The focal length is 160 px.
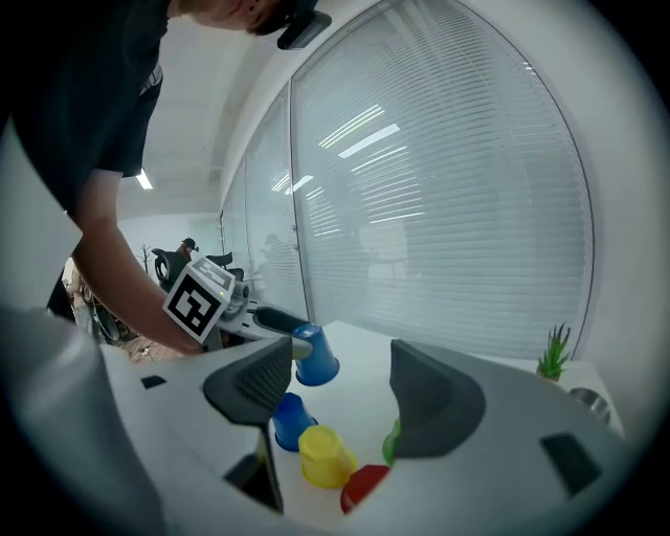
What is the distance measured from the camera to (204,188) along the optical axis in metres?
3.107

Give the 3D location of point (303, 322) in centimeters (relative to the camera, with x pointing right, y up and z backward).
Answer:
(-6.0, -10.3, -25.4)

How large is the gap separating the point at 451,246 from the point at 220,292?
0.469 meters

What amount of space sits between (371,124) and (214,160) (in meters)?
3.971

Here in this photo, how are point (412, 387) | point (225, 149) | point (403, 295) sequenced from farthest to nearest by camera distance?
point (225, 149), point (403, 295), point (412, 387)

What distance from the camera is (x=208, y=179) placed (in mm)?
3069

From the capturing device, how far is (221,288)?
15.2 cm

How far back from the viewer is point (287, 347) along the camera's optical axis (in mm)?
85

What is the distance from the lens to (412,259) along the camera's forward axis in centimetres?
42.9

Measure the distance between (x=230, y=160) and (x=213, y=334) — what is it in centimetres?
313.5

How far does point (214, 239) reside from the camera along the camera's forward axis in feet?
10.731

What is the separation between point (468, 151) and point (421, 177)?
0.472 ft

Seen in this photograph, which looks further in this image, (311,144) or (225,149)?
(225,149)

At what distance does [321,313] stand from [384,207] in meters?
0.566

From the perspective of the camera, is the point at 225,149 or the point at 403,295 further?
the point at 225,149

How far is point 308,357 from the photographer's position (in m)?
0.186

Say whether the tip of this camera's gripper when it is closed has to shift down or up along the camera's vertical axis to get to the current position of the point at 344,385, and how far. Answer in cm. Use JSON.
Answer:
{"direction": "down", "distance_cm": 20.2}

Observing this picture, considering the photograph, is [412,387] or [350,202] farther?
[350,202]

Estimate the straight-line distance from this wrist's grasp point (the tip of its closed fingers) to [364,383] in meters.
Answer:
0.266

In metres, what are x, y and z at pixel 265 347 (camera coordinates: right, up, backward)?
(-0.038, -0.044, -0.072)

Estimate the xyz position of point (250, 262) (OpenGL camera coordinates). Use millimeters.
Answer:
(-907, 0, -1500)

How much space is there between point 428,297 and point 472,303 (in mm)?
120

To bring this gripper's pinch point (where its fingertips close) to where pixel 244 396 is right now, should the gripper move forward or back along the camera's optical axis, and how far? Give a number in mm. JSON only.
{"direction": "back", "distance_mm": 60}

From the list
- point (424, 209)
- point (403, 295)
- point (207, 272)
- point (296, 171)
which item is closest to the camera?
point (207, 272)

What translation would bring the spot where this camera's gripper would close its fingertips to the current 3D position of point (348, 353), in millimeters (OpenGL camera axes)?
(32, -193, -283)

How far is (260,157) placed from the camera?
1136 millimetres

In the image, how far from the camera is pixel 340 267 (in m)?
0.628
